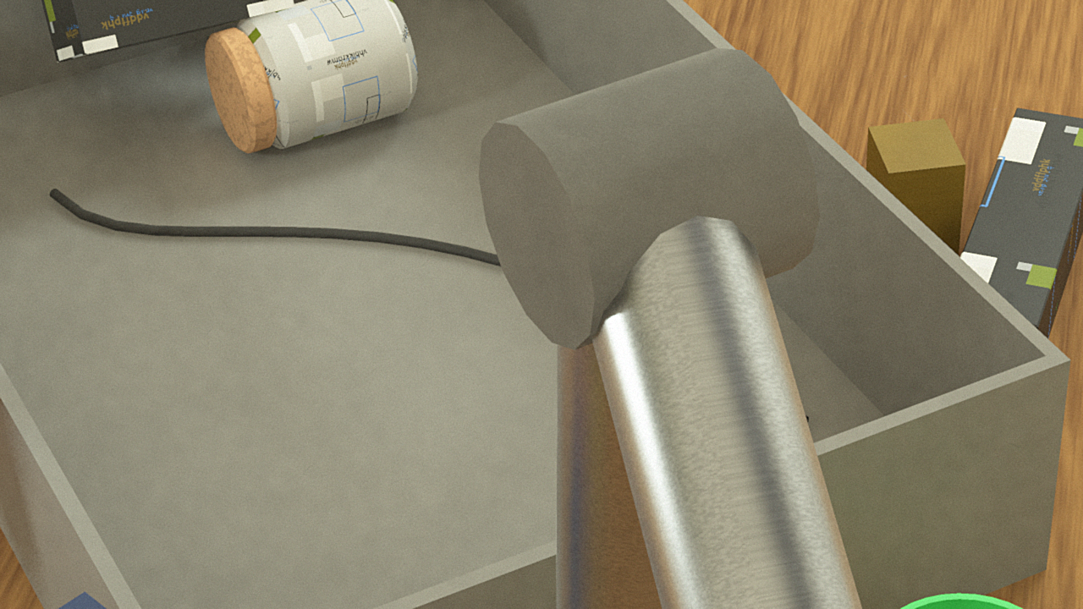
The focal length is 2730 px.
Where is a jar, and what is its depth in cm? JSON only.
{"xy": [310, 71], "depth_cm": 143.7}
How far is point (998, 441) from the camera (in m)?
1.14
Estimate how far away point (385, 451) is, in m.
1.28
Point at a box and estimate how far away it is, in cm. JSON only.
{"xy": [1031, 215], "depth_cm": 134.8}
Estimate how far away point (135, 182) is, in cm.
145.9
